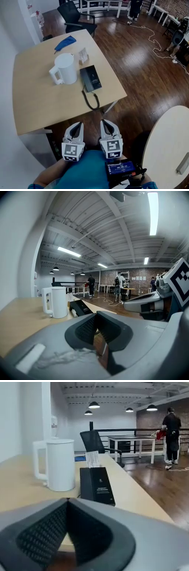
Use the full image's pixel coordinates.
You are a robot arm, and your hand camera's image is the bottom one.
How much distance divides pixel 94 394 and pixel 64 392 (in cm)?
128.1

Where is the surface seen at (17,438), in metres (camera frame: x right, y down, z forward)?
(-0.859, -0.392, 1.071)

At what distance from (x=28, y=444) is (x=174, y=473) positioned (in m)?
3.03

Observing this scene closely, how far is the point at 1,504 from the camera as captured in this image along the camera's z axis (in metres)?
0.37

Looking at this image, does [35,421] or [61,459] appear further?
[35,421]

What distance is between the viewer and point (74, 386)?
149.20 inches

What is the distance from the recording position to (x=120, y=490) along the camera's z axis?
55.2 centimetres

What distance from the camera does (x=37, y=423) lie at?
1.24 meters

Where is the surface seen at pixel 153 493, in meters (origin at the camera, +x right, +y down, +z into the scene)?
(0.944, 0.308, 1.904)

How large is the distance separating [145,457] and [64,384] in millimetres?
4163

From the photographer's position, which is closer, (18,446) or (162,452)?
(18,446)

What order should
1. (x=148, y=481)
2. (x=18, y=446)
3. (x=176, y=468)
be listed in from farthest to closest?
1. (x=176, y=468)
2. (x=148, y=481)
3. (x=18, y=446)

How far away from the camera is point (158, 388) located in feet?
11.86

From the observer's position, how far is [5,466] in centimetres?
73.5

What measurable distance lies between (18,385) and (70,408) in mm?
3800

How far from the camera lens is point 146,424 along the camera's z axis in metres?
4.65

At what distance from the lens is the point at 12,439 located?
979 mm
